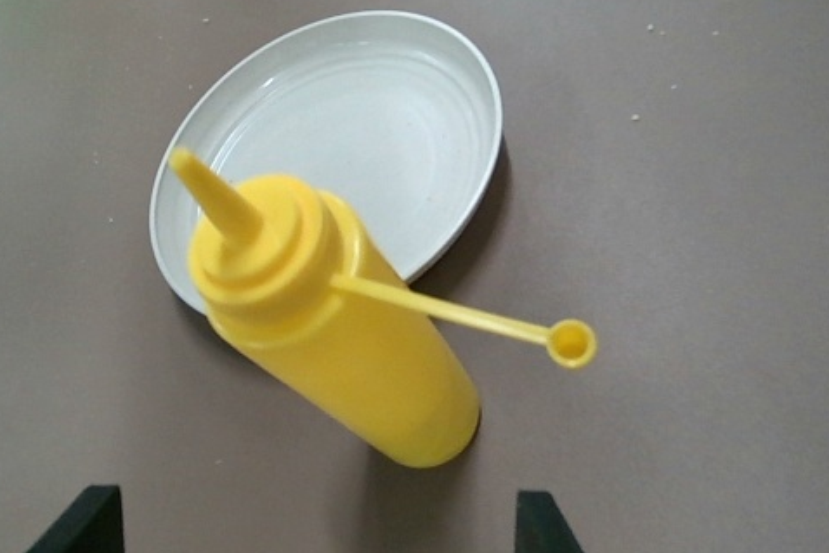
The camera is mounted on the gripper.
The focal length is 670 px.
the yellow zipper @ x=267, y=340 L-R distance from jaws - no yellow zipper in view
fingertip-to-bottle @ x=333, y=330 displacement - right: 0.002 metres / up: 0.042 metres / forward: 0.008 metres
